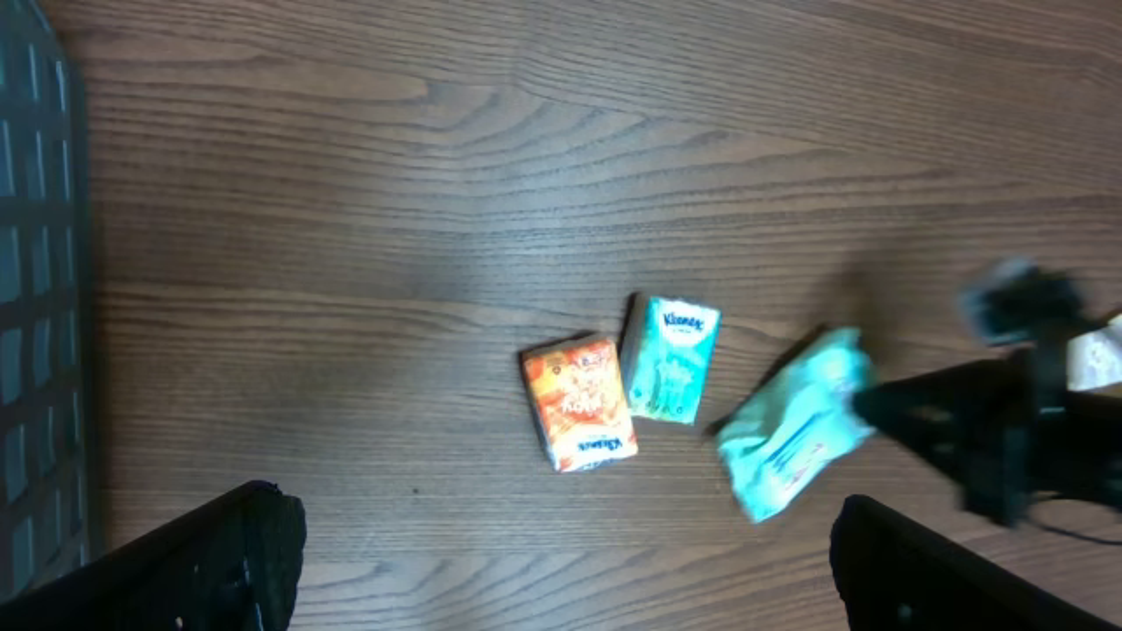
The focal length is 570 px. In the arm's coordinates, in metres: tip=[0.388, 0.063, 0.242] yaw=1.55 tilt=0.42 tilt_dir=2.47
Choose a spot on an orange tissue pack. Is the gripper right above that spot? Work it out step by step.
Orange tissue pack: at (574, 384)
Spot straight below the gripper: (453, 322)
Gap right in the image ≈ 0.066 m
Gap up in the image ≈ -0.035 m
Image right, in the arm's axes = (cos(yaw), sin(yaw)) = (cos(1.55), sin(1.55)) = (0.021, 1.000)
Image up, in the arm's axes = (-sin(yaw), cos(yaw)) = (-1.000, 0.021)
Move = gap right * image right + gap up * image up = 0.066 * (0.021, 1.000) + (-0.035) * (-1.000, 0.021) = (0.036, 0.065) m
Target = tip + move = (0.388, 0.063) + (0.036, 0.065) = (0.424, 0.128) m
Length of the move = sqrt(0.036^2 + 0.065^2) = 0.074 m
Lined up (within 0.02 m)? 0.074 >= 0.02, so no
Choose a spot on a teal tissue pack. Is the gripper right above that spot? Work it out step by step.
Teal tissue pack: at (672, 325)
Spot straight below the gripper: (453, 322)
Gap right in the image ≈ 0.126 m
Gap up in the image ≈ -0.001 m
Image right, in the arm's axes = (cos(yaw), sin(yaw)) = (cos(1.55), sin(1.55)) = (0.021, 1.000)
Image up, in the arm's axes = (-sin(yaw), cos(yaw)) = (-1.000, 0.021)
Move = gap right * image right + gap up * image up = 0.126 * (0.021, 1.000) + (-0.001) * (-1.000, 0.021) = (0.004, 0.126) m
Target = tip + move = (0.388, 0.063) + (0.004, 0.126) = (0.392, 0.189) m
Length of the move = sqrt(0.004^2 + 0.126^2) = 0.126 m
Lined up (within 0.02 m)? 0.126 >= 0.02, so no
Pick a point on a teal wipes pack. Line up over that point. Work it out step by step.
Teal wipes pack: at (796, 428)
Spot straight below the gripper: (453, 322)
Gap right in the image ≈ 0.223 m
Gap up in the image ≈ -0.075 m
Image right, in the arm's axes = (cos(yaw), sin(yaw)) = (cos(1.55), sin(1.55)) = (0.021, 1.000)
Image up, in the arm's axes = (-sin(yaw), cos(yaw)) = (-1.000, 0.021)
Move = gap right * image right + gap up * image up = 0.223 * (0.021, 1.000) + (-0.075) * (-1.000, 0.021) = (0.080, 0.221) m
Target = tip + move = (0.388, 0.063) + (0.080, 0.221) = (0.468, 0.284) m
Length of the move = sqrt(0.080^2 + 0.221^2) = 0.235 m
Lined up to begin with (within 0.02 m)? 0.235 >= 0.02, so no
